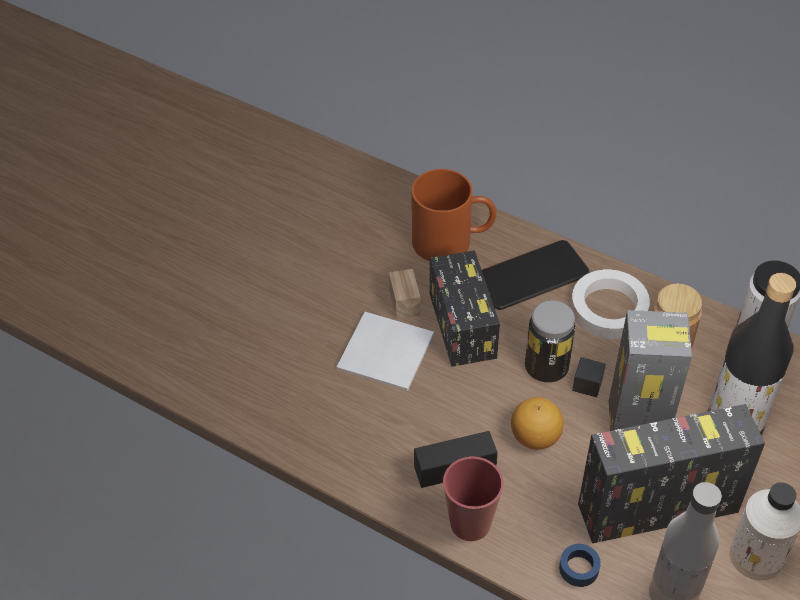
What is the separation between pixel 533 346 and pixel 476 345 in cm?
8.4

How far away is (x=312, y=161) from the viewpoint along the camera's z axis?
203.3cm

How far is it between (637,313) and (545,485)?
257 mm

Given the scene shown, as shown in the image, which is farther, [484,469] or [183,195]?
[183,195]

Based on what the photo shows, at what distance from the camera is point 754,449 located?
1502mm

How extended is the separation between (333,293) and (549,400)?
375 millimetres

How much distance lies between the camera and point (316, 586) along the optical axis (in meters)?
2.310

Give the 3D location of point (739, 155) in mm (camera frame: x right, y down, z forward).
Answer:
(800, -341, 3009)

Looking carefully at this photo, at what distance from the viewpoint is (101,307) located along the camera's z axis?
72.63 inches

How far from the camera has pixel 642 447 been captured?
4.899ft

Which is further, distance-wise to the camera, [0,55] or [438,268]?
[0,55]

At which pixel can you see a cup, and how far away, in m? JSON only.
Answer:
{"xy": [472, 490], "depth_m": 1.603}

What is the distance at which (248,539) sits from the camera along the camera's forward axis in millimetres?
2372

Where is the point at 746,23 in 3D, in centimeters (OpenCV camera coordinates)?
(90.2, -71.9, 332.0)

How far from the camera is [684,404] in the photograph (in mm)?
1727

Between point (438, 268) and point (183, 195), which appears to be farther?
point (183, 195)

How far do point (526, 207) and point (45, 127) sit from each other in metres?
1.195

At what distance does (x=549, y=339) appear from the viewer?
1678mm
